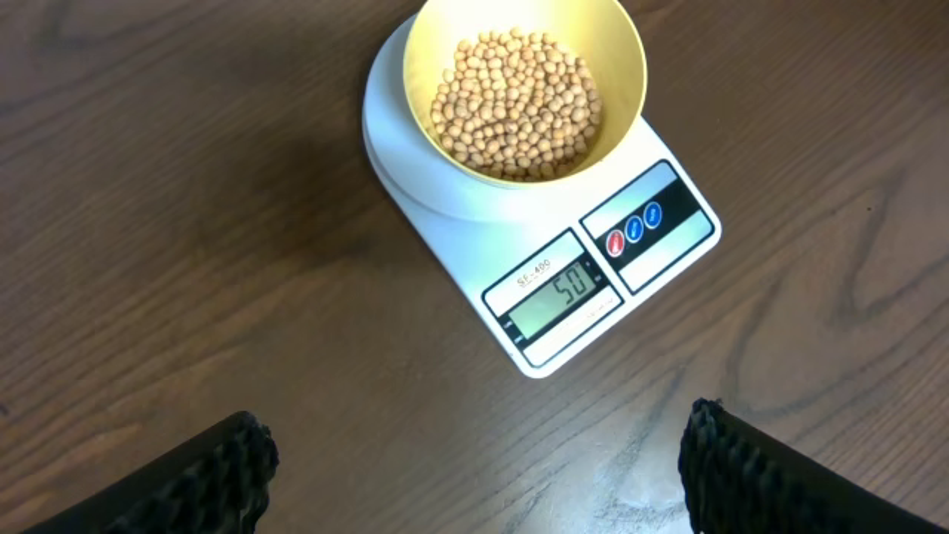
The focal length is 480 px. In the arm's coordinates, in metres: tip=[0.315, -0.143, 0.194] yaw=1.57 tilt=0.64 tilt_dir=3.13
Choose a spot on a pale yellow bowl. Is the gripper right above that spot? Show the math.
Pale yellow bowl: pixel (587, 24)
Where the gripper would land: (473, 383)
Offset right in the picture ≈ 0.059 m
Offset up in the picture ≈ 0.191 m
Picture right, in the arm's axes = (cos(yaw), sin(yaw)) = (cos(1.57), sin(1.57)) = (0.001, 1.000)
Picture up, in the arm's axes = (-sin(yaw), cos(yaw)) = (-1.000, 0.001)
Move = offset right · picture right + offset up · picture up = 0.059 · (0.001, 1.000) + 0.191 · (-1.000, 0.001) = (-0.191, 0.059) m
Goal = tip + move = (0.315, -0.143) + (-0.191, 0.059) = (0.124, -0.084) m
Distance to move = √((-0.191)² + 0.059²) = 0.200 m
Lined up (within 0.02 m)? 0.200 ≥ 0.02, so no
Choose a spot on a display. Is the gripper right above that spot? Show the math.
Display: pixel (561, 294)
Where the gripper would land: (473, 383)
Offset right in the picture ≈ 0.051 m
Offset up in the picture ≈ 0.052 m
Picture right, in the arm's axes = (cos(yaw), sin(yaw)) = (cos(1.57), sin(1.57)) = (0.001, 1.000)
Picture up, in the arm's axes = (-sin(yaw), cos(yaw)) = (-1.000, 0.001)
Move = offset right · picture right + offset up · picture up = 0.051 · (0.001, 1.000) + 0.052 · (-1.000, 0.001) = (-0.052, 0.051) m
Goal = tip + move = (0.315, -0.143) + (-0.052, 0.051) = (0.263, -0.092) m
Distance to move = √((-0.052)² + 0.051²) = 0.073 m
Lined up (within 0.02 m)? 0.073 ≥ 0.02, so no
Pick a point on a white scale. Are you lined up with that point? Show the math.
White scale: pixel (558, 252)
Where the gripper would land: (473, 383)
Offset right in the picture ≈ 0.049 m
Offset up in the picture ≈ 0.076 m
Picture right, in the arm's axes = (cos(yaw), sin(yaw)) = (cos(1.57), sin(1.57)) = (0.001, 1.000)
Picture up, in the arm's axes = (-sin(yaw), cos(yaw)) = (-1.000, 0.001)
Move = offset right · picture right + offset up · picture up = 0.049 · (0.001, 1.000) + 0.076 · (-1.000, 0.001) = (-0.076, 0.049) m
Goal = tip + move = (0.315, -0.143) + (-0.076, 0.049) = (0.239, -0.094) m
Distance to move = √((-0.076)² + 0.049²) = 0.090 m
Lined up (within 0.02 m)? 0.090 ≥ 0.02, so no
